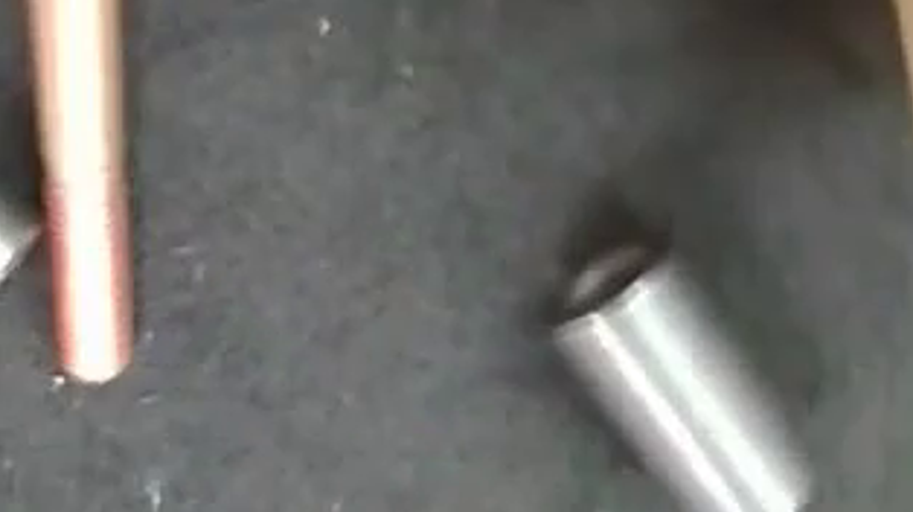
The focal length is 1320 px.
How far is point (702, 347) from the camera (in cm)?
17.0
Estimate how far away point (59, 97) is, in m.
0.17
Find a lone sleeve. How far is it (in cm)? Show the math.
Position in the image: (684, 402)
Edge pixels: (617, 430), (738, 343)
Apparent size = √((738 − 617)² + (430 − 343)²) = 149 px
Real size ≈ 1.9 cm
Distance = focal length × real size / apparent size = 1320 × 1.9 / 149 = 16.8 cm
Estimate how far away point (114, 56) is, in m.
0.17
